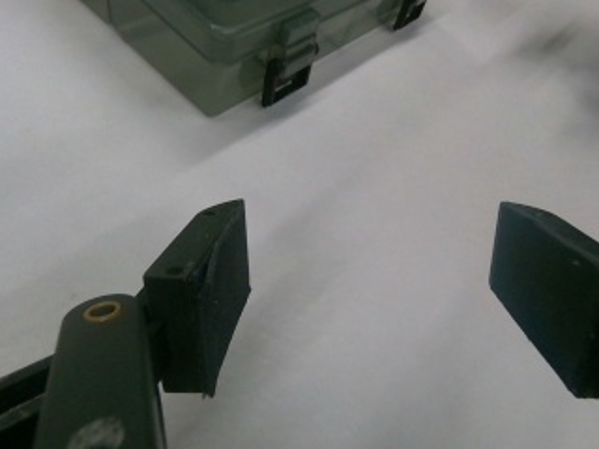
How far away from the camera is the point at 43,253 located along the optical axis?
135 millimetres

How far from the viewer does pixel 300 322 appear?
0.146 m

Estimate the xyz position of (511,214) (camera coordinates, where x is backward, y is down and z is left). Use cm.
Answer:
(-9.2, -0.2, -5.0)

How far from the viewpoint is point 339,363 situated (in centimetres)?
14.2

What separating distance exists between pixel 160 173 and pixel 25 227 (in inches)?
1.84

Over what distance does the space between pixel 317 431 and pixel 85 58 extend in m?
0.172

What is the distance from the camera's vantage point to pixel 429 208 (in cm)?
18.9

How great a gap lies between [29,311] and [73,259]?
1.9 centimetres

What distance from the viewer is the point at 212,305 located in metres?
0.078

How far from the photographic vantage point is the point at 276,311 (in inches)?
5.73

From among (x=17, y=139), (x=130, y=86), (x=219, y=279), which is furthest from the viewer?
(x=130, y=86)

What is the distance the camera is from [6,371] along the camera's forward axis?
11.8cm

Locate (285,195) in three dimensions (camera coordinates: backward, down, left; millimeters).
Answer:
(-170, -12, 5)

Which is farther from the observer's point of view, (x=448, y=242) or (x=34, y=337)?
(x=448, y=242)

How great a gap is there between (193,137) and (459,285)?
0.129 meters

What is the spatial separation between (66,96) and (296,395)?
0.469 feet

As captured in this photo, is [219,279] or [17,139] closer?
[219,279]

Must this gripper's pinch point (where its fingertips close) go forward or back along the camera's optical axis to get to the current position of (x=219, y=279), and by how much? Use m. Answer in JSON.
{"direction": "back", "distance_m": 0.027}

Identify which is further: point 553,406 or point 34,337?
point 553,406

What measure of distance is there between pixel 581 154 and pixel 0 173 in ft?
0.984

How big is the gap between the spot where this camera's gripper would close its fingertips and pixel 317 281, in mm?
50

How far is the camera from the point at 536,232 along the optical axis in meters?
0.084

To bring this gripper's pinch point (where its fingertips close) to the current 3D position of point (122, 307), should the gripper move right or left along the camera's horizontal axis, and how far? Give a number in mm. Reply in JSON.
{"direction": "left", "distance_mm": 48}

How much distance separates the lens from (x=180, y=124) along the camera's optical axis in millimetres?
173

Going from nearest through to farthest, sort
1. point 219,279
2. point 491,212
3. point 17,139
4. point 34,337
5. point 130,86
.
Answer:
point 219,279 → point 34,337 → point 17,139 → point 130,86 → point 491,212

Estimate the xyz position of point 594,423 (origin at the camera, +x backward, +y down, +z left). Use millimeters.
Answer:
(-157, 82, -121)

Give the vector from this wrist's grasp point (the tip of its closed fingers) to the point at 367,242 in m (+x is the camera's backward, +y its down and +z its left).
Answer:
(-0.059, 0.005, -0.011)
